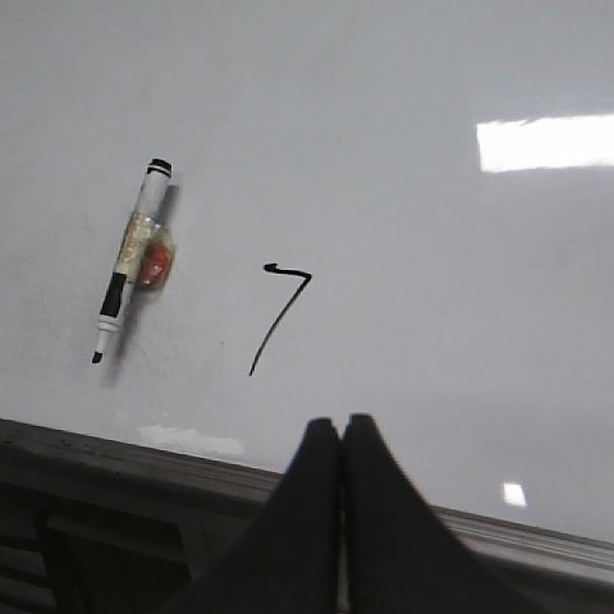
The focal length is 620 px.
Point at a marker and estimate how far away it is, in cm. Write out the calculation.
Pixel: (143, 224)
Edge pixels: (95, 362), (165, 161)
Span in pixels = sqrt((165 - 95)^2 + (362 - 161)^2) = 213 px
Actual span ≈ 13.4 cm
Depth = focal length * actual span / span in pixels = 620 * 13.4 / 213 = 39.0 cm
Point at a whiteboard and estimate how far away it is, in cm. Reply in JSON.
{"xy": [532, 322], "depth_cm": 31.5}
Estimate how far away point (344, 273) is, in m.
0.361
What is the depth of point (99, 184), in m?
0.455
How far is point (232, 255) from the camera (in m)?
0.395
